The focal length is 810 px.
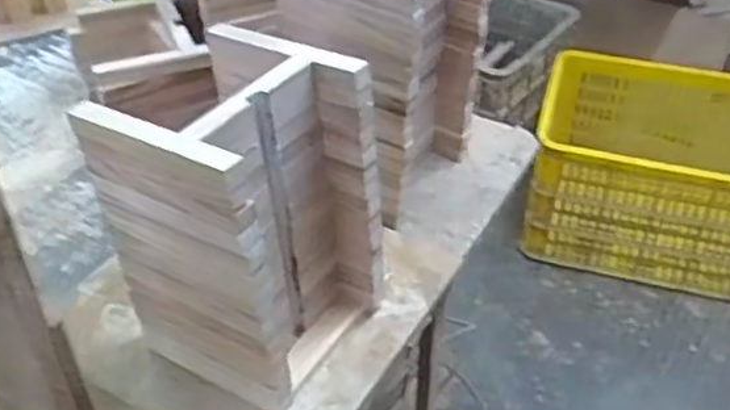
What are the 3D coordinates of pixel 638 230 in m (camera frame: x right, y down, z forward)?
(0.541, 0.051, 1.593)

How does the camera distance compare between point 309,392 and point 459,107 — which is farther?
point 459,107

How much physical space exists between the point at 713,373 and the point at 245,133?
125.7cm

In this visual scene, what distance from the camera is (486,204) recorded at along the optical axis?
87.6cm

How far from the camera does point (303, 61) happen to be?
61.1 cm

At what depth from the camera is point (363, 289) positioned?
2.396 ft

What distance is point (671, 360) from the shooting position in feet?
5.058

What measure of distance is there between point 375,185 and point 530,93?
131.2cm

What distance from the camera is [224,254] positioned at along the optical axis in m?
0.556

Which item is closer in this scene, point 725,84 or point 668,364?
point 668,364

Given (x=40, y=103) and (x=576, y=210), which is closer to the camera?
(x=40, y=103)

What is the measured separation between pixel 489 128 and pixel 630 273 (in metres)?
0.862

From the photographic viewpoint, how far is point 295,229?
2.163 ft

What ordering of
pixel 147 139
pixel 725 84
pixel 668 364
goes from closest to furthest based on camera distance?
pixel 147 139 < pixel 668 364 < pixel 725 84

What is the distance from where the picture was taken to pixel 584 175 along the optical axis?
1.521 metres

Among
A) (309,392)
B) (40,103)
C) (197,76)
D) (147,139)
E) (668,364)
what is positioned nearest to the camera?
(147,139)

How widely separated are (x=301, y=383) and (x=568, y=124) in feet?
4.521

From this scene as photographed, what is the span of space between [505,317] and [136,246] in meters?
1.093

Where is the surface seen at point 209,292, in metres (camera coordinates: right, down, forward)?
(-0.116, 0.066, 0.604)

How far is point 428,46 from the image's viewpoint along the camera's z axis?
85.1cm

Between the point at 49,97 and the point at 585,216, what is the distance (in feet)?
3.404

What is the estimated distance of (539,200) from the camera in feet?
5.209

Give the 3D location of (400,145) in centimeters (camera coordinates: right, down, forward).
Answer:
(3.5, -5.8, 78.6)
